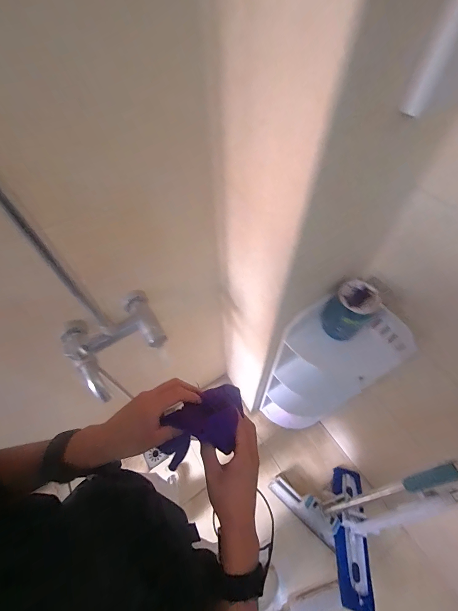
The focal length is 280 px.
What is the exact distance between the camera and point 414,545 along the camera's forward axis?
1.046 metres

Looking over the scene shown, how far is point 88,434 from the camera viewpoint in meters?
0.363

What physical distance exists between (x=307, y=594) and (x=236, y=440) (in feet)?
3.638

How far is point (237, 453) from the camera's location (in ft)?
1.198

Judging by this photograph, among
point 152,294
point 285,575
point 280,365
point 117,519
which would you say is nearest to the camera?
point 117,519

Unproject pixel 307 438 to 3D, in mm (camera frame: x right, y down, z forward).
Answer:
(362, 613, 1271)

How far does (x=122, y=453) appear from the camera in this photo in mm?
351

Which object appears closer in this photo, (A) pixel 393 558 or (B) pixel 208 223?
(B) pixel 208 223

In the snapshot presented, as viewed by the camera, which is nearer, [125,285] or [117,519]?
[117,519]

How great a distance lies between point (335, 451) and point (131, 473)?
994 mm

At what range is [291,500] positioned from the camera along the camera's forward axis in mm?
1110

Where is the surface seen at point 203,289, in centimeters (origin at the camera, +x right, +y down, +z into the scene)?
(-7.3, -4.5, 79.9)

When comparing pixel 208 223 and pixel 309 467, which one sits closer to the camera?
pixel 208 223

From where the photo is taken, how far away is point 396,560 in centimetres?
105.2

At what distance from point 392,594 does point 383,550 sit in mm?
127

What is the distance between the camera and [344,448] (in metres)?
1.216

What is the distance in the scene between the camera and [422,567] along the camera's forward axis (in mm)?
985

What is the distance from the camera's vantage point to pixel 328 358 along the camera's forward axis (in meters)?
0.834

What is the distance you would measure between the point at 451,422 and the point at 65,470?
793 mm

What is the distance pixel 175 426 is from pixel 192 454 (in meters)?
1.068

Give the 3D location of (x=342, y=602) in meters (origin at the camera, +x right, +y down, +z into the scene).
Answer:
(0.387, 1.009, 0.936)

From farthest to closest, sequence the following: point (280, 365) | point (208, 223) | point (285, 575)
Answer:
1. point (285, 575)
2. point (280, 365)
3. point (208, 223)

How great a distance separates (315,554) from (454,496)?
0.697 meters
